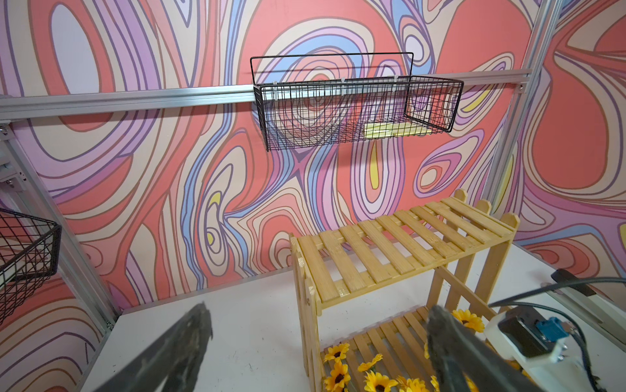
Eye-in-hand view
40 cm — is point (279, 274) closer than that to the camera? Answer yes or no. no
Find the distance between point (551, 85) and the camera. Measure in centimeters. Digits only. 60.1
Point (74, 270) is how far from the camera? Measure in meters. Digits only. 0.471
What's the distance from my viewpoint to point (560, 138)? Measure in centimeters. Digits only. 59.8
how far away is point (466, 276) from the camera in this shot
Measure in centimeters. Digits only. 38.4
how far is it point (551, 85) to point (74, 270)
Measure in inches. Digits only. 49.5
